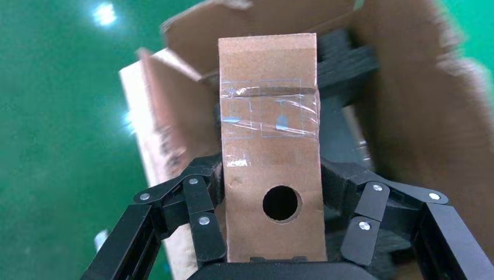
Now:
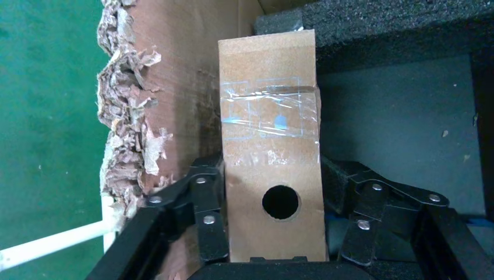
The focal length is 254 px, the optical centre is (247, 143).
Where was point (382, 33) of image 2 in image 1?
hidden
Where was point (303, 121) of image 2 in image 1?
moved
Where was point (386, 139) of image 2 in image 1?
hidden
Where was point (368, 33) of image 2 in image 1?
hidden
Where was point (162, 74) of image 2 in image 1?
[184, 157]
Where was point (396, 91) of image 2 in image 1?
hidden
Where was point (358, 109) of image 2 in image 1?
hidden
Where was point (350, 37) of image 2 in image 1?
hidden
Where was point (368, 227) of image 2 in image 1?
on the gripper
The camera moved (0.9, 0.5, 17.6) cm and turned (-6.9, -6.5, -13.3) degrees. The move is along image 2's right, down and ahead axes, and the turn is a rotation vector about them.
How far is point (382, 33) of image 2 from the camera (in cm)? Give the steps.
Match in image 1: hidden, so can't triangulate
Depth ≈ 21.6 cm
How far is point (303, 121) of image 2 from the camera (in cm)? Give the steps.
Match in image 1: it moved, so can't triangulate
Depth ≈ 13.5 cm
